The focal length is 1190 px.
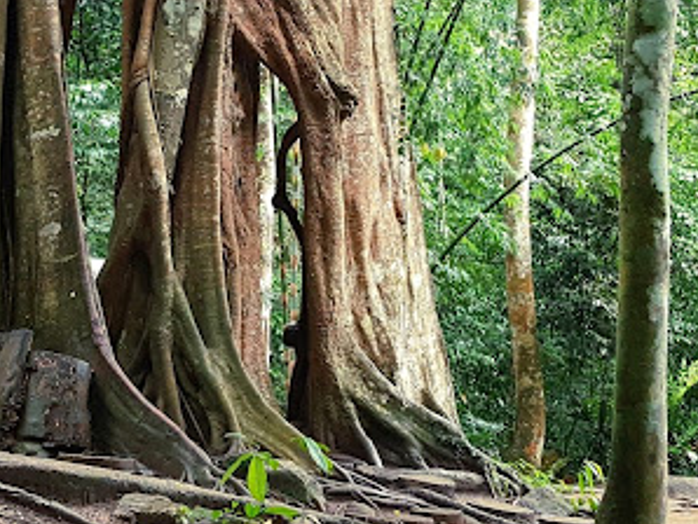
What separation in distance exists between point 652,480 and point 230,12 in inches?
203

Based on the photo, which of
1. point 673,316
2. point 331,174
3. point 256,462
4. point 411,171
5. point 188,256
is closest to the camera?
point 256,462

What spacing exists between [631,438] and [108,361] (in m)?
3.01

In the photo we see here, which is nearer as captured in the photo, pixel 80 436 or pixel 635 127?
pixel 635 127

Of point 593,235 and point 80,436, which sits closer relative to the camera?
point 80,436

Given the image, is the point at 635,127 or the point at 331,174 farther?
the point at 331,174

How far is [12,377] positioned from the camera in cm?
511

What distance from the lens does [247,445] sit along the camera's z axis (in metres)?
5.58

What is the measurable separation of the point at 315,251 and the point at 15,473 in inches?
155

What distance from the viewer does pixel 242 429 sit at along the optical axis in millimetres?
5738

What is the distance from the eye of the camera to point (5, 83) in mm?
5702

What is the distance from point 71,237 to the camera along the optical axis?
551cm

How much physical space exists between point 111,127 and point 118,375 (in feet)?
17.7

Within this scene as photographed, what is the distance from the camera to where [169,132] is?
6.47 metres

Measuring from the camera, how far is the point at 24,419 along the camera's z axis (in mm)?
4981

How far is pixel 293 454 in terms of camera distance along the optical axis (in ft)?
19.1

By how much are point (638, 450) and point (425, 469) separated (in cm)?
416

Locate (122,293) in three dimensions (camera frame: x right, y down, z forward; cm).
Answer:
(-118, 17, 616)

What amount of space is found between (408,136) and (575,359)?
654cm

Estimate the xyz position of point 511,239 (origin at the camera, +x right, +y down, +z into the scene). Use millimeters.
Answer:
(1679, -240, 12526)

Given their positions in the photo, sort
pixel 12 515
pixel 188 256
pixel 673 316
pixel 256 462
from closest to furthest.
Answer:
1. pixel 256 462
2. pixel 12 515
3. pixel 188 256
4. pixel 673 316

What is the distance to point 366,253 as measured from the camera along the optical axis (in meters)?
8.11

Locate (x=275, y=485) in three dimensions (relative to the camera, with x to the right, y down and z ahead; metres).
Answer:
(-0.31, 0.94, 5.06)
